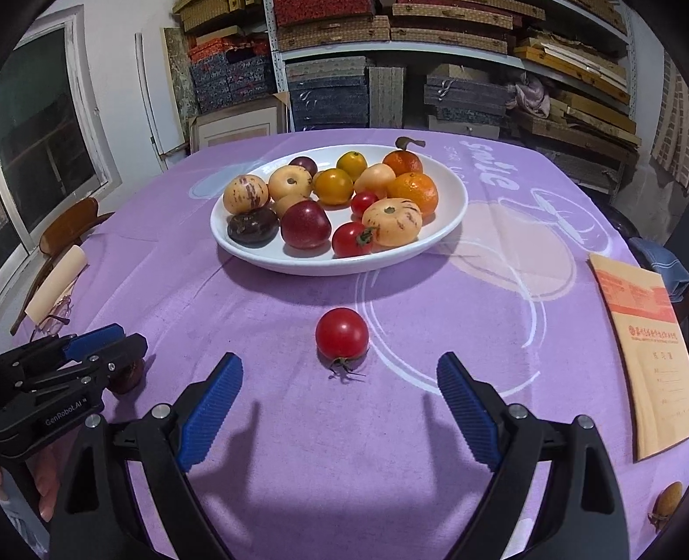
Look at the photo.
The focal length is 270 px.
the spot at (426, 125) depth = 115 cm
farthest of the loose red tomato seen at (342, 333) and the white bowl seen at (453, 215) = the white bowl
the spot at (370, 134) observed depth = 54 cm
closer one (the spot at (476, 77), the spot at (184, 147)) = the spot at (476, 77)
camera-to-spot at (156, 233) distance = 31 cm
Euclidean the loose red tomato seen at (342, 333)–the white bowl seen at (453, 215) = 14 cm
